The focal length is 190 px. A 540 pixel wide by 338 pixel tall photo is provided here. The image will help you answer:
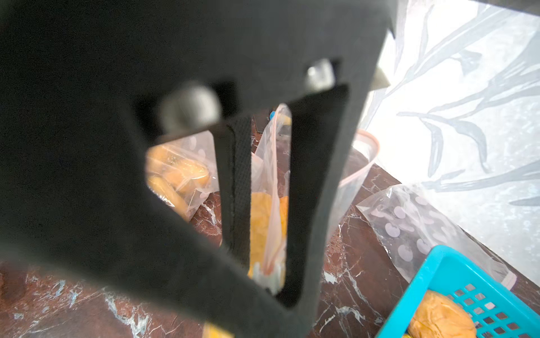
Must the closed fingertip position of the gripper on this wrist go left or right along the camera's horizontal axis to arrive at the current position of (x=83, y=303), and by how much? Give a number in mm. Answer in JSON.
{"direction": "left", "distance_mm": 197}

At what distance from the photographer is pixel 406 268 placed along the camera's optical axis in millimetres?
322

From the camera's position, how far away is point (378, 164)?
56.8 cm

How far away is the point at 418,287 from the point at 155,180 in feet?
1.030

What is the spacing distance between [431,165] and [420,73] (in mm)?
210

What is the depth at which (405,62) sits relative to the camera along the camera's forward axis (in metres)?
0.463

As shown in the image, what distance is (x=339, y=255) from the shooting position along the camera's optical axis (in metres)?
0.317

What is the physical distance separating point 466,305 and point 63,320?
455 mm

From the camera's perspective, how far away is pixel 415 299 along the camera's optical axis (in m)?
0.183

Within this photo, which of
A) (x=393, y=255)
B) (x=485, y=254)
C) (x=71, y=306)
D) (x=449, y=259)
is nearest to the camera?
(x=71, y=306)

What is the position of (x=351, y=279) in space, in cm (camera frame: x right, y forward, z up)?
(13.5, 29.2, -15.7)

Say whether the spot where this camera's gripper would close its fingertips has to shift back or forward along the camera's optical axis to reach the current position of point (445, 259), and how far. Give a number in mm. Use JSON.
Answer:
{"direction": "forward", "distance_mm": 140}

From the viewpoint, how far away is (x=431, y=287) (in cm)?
25.0

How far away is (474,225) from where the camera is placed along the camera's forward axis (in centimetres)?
44.3

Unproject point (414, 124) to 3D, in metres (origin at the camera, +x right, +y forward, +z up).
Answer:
(0.384, 0.482, 0.110)

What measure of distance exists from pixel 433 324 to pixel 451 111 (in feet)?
1.385

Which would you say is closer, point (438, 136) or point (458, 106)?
point (458, 106)

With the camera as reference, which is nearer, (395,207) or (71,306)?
(71,306)

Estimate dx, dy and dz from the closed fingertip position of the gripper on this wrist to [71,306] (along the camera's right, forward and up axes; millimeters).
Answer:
(-205, 106, -84)

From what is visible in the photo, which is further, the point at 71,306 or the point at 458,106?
the point at 458,106

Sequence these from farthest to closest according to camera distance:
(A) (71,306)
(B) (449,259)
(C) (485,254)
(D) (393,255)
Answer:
(C) (485,254) > (D) (393,255) > (B) (449,259) > (A) (71,306)

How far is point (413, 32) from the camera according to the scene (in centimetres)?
43.8

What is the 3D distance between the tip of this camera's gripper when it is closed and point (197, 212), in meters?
0.240

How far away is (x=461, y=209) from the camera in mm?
453

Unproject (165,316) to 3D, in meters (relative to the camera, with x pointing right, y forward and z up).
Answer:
(-0.110, 0.212, -0.152)

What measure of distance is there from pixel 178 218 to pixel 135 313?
0.264 meters

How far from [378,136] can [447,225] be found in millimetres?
256
